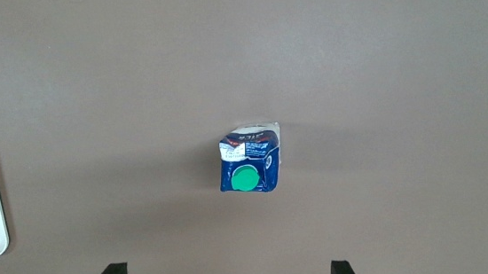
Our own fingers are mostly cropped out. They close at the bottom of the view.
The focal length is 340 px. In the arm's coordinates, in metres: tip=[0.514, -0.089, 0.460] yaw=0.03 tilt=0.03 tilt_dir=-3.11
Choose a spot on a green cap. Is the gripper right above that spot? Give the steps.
Green cap: at (245, 176)
Spot straight below the gripper: (247, 166)
Error right in the picture ≈ -0.003 m
Error up in the picture ≈ -0.013 m
Picture right, in the arm's axes = (cos(yaw), sin(yaw)) = (cos(0.03), sin(0.03)) = (1.000, 0.030)
Picture up, in the arm's axes = (-sin(yaw), cos(yaw)) = (-0.030, 1.000)
Move = error right * picture right + error up * picture up = -0.003 * (1.000, 0.030) + (-0.013) * (-0.030, 1.000) = (-0.003, -0.013) m
Target = tip + move = (0.514, -0.089) + (-0.003, -0.013) = (0.511, -0.102) m
Length of the move = sqrt((-0.003)^2 + (-0.013)^2) = 0.013 m
Lined up (within 0.02 m)? 0.013 < 0.02, so yes
